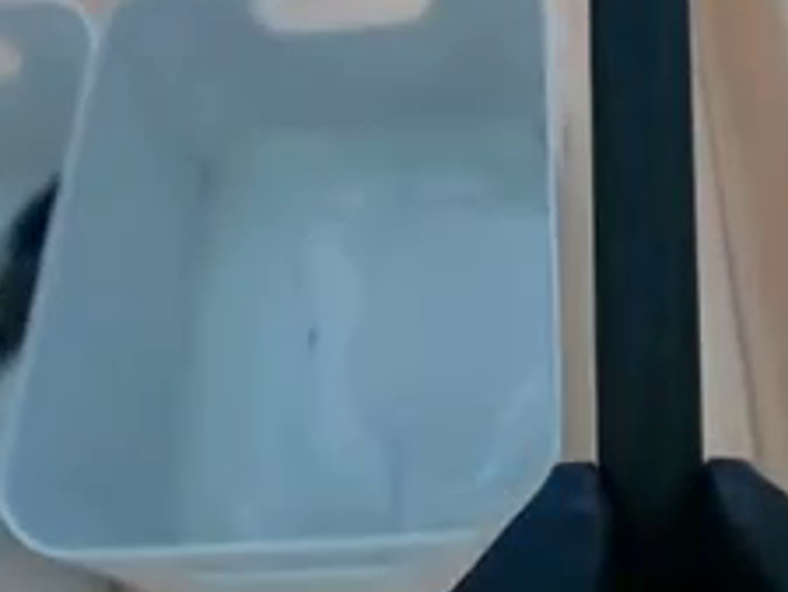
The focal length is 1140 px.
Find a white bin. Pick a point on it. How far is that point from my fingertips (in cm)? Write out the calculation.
Where the fingertips would meet: pixel (649, 518), depth ≈ 11.0 cm
White bin: pixel (288, 432), depth ≈ 36.3 cm
Forward = object depth - fingertip depth = 36.3 - 11.0 = 25.3 cm
Right of the fingertips ≈ -9.2 cm
Down from the fingertips ≈ 1.7 cm
Distance = √(forward² + right² + down²) = √(25.3² + (-9.2)² + 1.7²) = 27.0 cm
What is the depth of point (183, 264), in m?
0.383
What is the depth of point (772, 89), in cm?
41.1
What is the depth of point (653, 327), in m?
0.099
